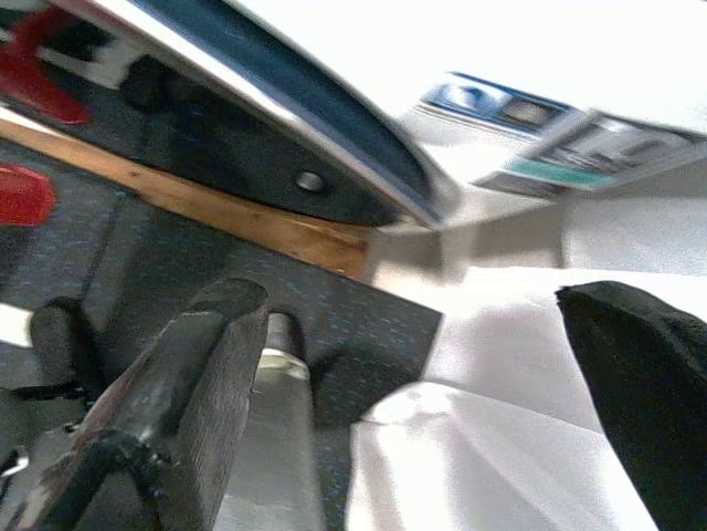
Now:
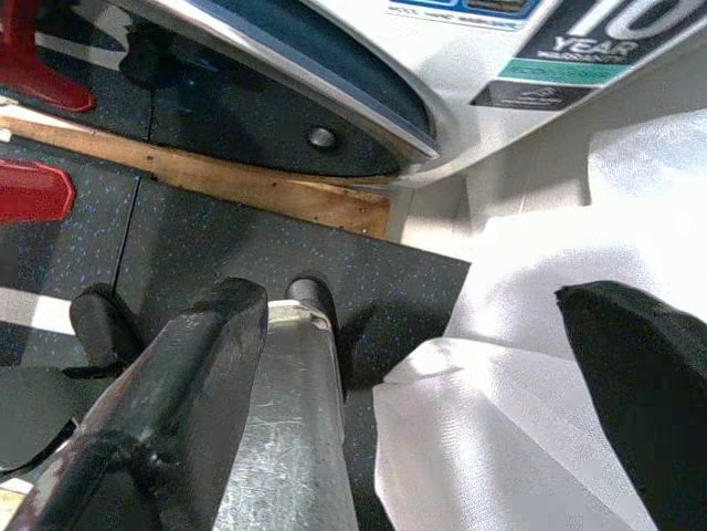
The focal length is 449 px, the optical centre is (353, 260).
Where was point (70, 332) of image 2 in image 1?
[27, 345]
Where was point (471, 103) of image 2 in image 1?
[473, 184]
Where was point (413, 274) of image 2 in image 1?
[385, 319]
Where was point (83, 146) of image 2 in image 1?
[67, 156]
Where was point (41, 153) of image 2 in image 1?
[23, 157]
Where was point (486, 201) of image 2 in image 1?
[459, 256]
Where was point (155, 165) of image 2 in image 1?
[139, 183]
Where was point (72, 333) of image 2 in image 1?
[29, 346]
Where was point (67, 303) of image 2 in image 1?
[27, 314]
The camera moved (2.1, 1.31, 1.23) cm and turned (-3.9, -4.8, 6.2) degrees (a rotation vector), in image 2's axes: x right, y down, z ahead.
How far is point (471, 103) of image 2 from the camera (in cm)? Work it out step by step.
Same point in image 1: (473, 184)
Lens distortion: small
Corrected for the turn = (473, 184) rotated by (3.9, 4.8, -6.2) degrees = (505, 135)
Parallax in x = 505 - 471 = 34 px
Pixels from centre = 505 - 353 = 152 px
Depth = (focal length × move right - pixels from centre × move ahead) / parallax = (449 × 2.1 - 152 × 1.23) / 34 = (942.9 - 186.96) / 34 = 755.94 / 34 = 22.2 cm
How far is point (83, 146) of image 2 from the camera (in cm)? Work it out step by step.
Same point in image 1: (67, 156)
Lens distortion: small
Corrected for the turn = (67, 156) rotated by (3.9, 4.8, -6.2) degrees = (103, 158)
Parallax in x = 103 - 83 = 20 px
Pixels from centre = 103 - 353 = -250 px
Depth = (focal length × move right - pixels from centre × move ahead) / parallax = (449 × 2.1 - (-250) × 1.23) / 20 = (942.9 - (-307.5)) / 20 = 1250.4 / 20 = 62.5 cm
